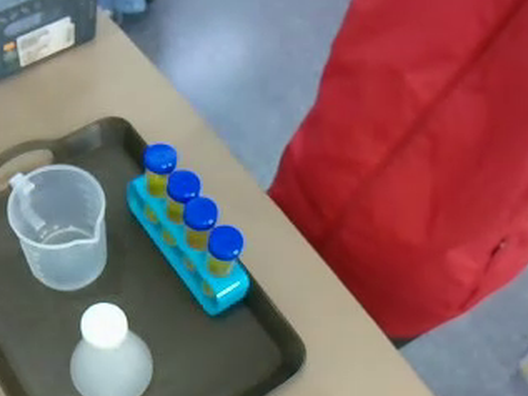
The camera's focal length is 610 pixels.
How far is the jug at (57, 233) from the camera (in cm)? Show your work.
True span ≈ 13.7 cm
Endpoints: (55, 163), (59, 290)
Apparent span = sqrt((59 - 55)^2 + (290 - 163)^2) = 127 px
Distance from the camera = focal length * true span / apparent span = 610 * 13.7 / 127 = 65.8 cm
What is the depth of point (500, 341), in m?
1.62
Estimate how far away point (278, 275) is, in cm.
68.2
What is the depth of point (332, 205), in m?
0.71
